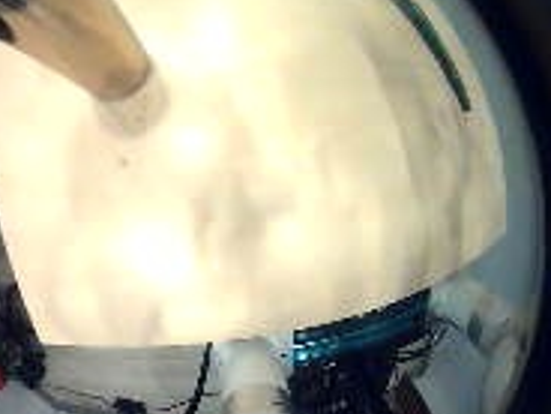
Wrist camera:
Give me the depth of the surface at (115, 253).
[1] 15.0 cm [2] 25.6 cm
2
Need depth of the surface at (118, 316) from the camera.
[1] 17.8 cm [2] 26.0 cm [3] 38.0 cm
2
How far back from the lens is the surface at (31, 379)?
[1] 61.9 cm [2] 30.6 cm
1
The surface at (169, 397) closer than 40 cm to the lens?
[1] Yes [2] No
2
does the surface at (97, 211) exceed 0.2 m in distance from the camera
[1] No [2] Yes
2
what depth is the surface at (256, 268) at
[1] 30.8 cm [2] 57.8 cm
1
